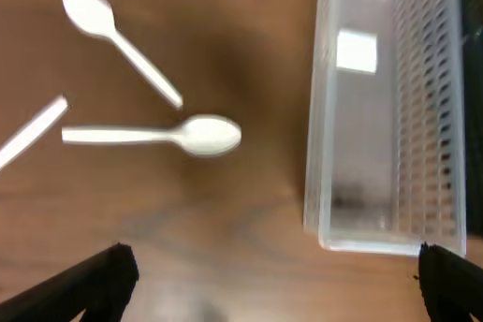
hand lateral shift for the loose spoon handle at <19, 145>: left: 0.232 m
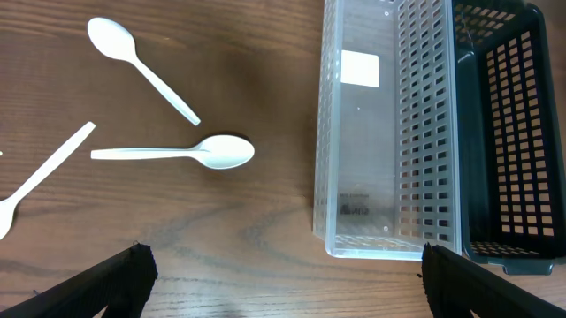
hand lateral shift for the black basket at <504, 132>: right: 0.277 m
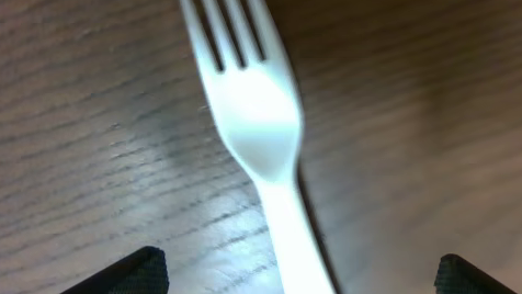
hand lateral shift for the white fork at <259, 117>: left: 0.012 m
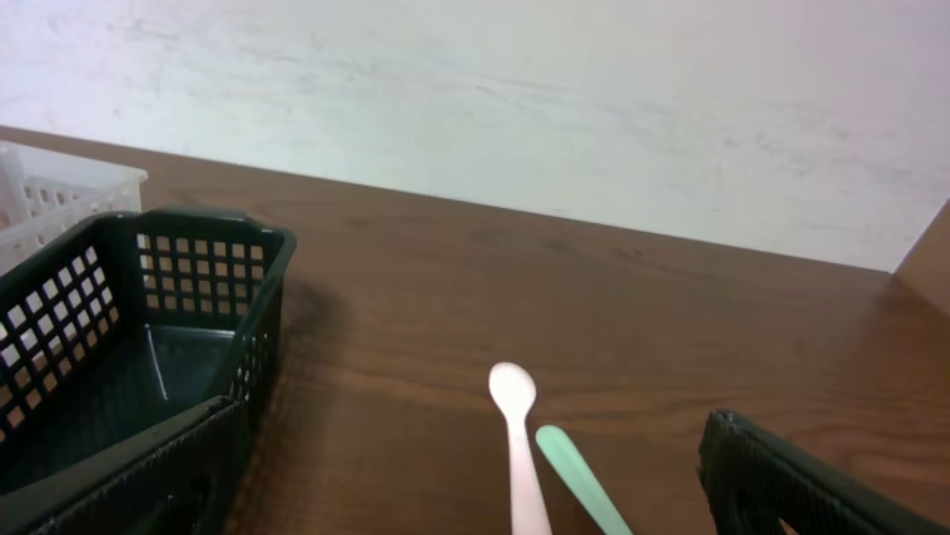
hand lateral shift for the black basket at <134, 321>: left: 0.237 m
